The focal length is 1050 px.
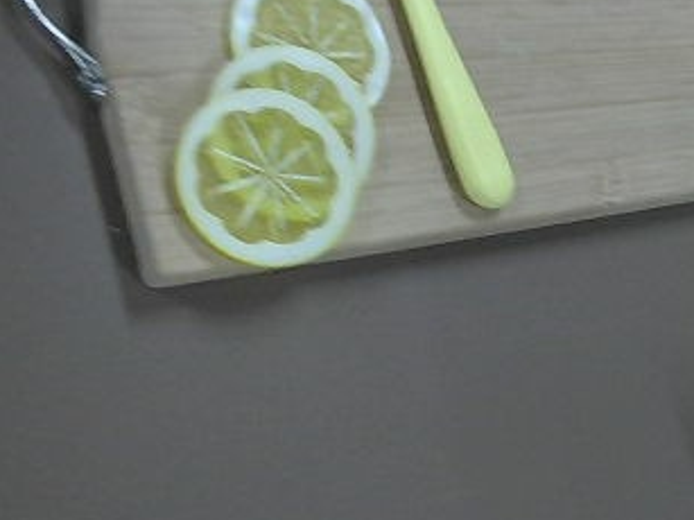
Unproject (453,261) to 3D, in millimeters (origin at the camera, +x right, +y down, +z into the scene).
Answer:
(40, 0, 391)

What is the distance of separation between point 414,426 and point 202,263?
9.6 centimetres

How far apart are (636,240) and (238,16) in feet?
0.616

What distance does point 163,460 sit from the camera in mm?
329

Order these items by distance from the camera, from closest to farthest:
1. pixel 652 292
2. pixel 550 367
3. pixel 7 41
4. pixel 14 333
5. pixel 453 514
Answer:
pixel 14 333 → pixel 7 41 → pixel 453 514 → pixel 550 367 → pixel 652 292

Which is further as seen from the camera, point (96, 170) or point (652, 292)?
point (652, 292)

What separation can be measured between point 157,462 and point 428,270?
121 mm

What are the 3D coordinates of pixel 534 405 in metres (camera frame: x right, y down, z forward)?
(0.070, 0.055, 0.389)

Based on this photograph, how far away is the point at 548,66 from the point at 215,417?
190mm

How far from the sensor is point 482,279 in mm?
394

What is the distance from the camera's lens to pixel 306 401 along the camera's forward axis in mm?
353

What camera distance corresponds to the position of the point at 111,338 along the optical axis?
332mm

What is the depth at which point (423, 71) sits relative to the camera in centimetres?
38.4

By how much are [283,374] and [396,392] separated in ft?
0.138

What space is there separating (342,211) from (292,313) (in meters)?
0.040

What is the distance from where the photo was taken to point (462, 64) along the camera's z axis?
39.4 cm

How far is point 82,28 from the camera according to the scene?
0.352m

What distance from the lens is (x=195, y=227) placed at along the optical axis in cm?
32.8

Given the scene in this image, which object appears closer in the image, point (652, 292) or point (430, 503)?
point (430, 503)

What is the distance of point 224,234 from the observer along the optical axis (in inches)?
13.00

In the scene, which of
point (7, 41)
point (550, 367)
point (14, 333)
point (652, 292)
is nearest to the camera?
point (14, 333)

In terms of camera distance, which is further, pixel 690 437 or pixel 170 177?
pixel 690 437

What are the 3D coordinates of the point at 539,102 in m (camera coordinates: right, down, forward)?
(0.075, -0.061, 0.405)
